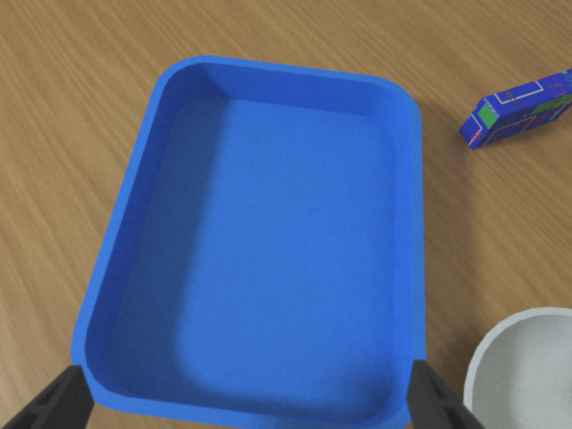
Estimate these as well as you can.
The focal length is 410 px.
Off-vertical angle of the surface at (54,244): 90°
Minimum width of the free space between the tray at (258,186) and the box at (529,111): 3.5 cm
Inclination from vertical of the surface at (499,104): 90°
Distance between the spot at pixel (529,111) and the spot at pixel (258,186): 14.4 cm
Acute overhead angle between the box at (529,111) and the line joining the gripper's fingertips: 21°
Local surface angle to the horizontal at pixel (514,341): 51°
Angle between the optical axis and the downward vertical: 25°
